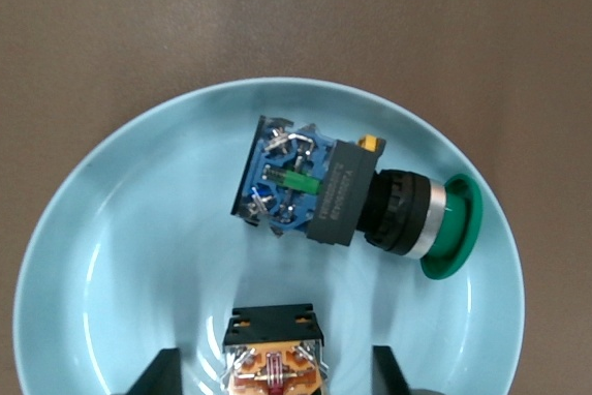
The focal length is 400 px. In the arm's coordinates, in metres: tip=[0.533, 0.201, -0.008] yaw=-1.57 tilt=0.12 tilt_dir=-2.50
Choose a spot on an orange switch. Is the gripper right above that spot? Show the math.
Orange switch: pixel (276, 376)
Where the gripper would land: (277, 361)
Offset right in the image ≈ -0.001 m
Offset up in the image ≈ 0.011 m (as if seen from straight overhead; perspective puts the point's pixel below the landing spot)
Image right, in the arm's axes = (cos(yaw), sin(yaw)) = (cos(-1.57), sin(-1.57)) = (0.001, -1.000)
Image up, in the arm's axes = (-sin(yaw), cos(yaw)) = (1.000, 0.001)
Move = offset right × image right + offset up × image up = -0.001 × (0.001, -1.000) + 0.011 × (1.000, 0.001) = (0.011, 0.001) m
New position = tip + move = (0.533, 0.201) + (0.011, 0.001) = (0.544, 0.202) m
Distance to move = √(0.011² + 0.001²) = 0.011 m
Lined up (within 0.02 m)? 0.011 < 0.02, so yes
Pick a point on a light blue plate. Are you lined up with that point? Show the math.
Light blue plate: pixel (93, 268)
Where the gripper would land: (277, 361)
Offset right in the image ≈ -0.069 m
Offset up in the image ≈ 0.044 m
Image right, in the arm's axes = (cos(yaw), sin(yaw)) = (cos(-1.57), sin(-1.57)) = (0.001, -1.000)
Image up, in the arm's axes = (-sin(yaw), cos(yaw)) = (1.000, 0.001)
Move = offset right × image right + offset up × image up = -0.069 × (0.001, -1.000) + 0.044 × (1.000, 0.001) = (0.044, 0.069) m
New position = tip + move = (0.533, 0.201) + (0.044, 0.069) = (0.577, 0.270) m
Distance to move = √(0.044² + 0.069²) = 0.082 m
Lined up (within 0.02 m)? 0.082 ≥ 0.02, so no
